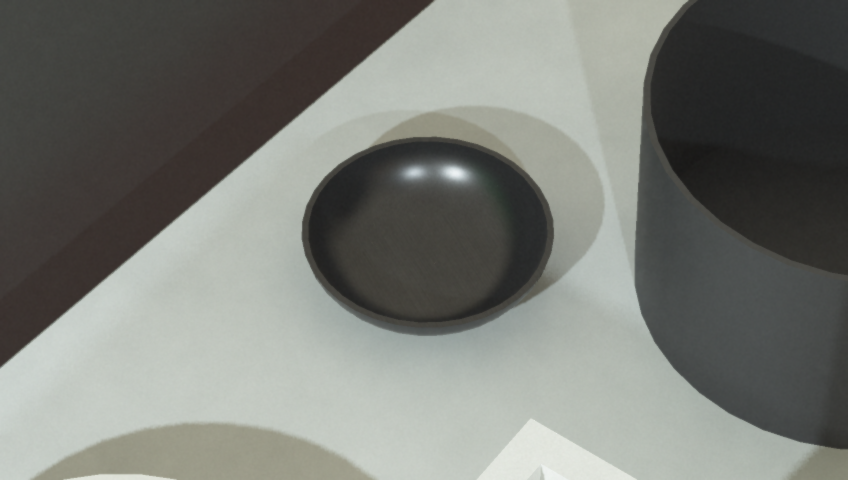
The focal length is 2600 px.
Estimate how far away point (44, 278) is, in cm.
126.4
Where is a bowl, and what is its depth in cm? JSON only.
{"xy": [427, 235], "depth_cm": 120.2}
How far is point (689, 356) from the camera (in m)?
1.138
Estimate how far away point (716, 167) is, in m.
1.230
